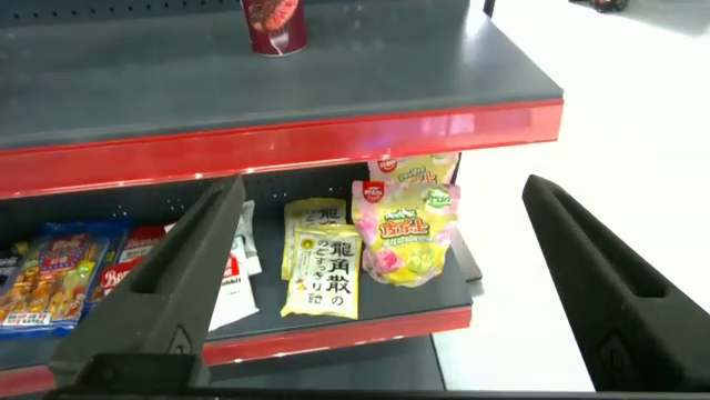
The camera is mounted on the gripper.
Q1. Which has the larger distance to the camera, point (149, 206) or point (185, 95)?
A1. Point (149, 206).

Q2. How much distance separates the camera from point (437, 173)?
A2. 61.0 cm.

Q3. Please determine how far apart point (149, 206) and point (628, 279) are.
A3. 84.6 cm.

